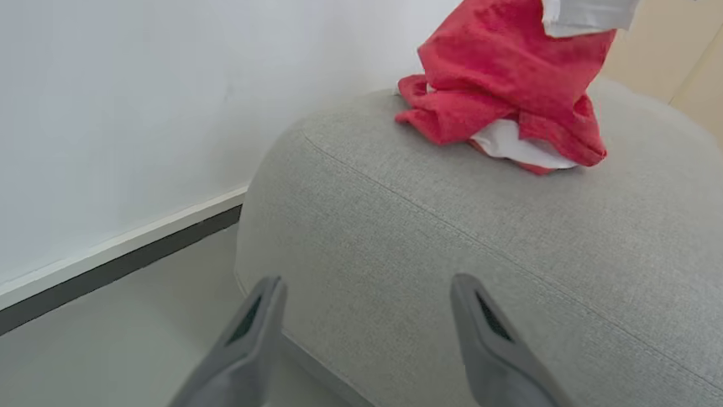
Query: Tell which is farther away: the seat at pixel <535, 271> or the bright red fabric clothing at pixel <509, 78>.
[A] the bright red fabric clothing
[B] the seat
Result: [A] the bright red fabric clothing
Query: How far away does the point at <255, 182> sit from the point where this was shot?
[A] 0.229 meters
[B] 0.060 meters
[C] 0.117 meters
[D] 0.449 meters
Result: [D] 0.449 meters
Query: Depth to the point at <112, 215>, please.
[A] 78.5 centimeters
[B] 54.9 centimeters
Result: [B] 54.9 centimeters
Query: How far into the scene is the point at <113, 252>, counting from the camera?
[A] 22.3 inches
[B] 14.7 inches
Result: [A] 22.3 inches
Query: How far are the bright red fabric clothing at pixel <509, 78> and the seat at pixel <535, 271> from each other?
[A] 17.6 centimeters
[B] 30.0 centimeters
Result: [A] 17.6 centimeters
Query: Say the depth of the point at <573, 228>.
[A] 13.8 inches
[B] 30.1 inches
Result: [A] 13.8 inches
